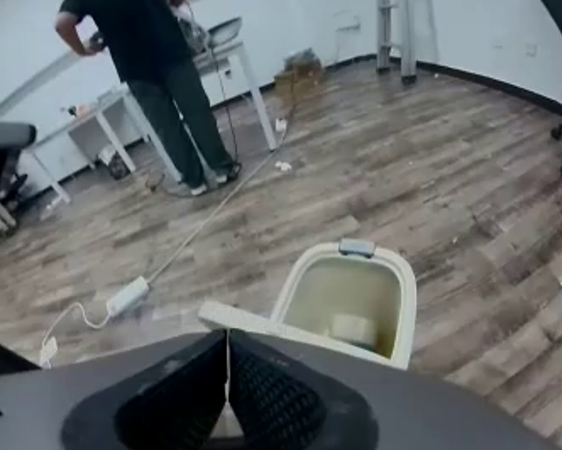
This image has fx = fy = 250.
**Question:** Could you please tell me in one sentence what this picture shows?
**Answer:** A gripper's view of a room with a wood-look floor, an open cream-coloured bin nearby, and a person standing at a white table in the background.

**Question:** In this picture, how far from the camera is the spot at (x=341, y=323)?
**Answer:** The scene depth at the spot at (x=341, y=323) is 65.6 centimeters.

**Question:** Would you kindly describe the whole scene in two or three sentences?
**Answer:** The view is tilted and looks over dark gripper parts toward an open, pale bin on a grey-brown wood-look floor. A white power strip and its cord lie on the floor to the left. Farther back, a person in dark clothes stands by white tables, and a ladder leans near the white wall.

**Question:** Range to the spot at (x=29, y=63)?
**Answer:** The distance between the lens and the spot at (x=29, y=63) is 171.9 centimeters.

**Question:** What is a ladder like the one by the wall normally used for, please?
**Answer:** Climbing to reach high places.

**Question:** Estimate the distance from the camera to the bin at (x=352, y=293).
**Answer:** In camera coordinates, the bin at (x=352, y=293) has a depth of 58.9 centimeters.

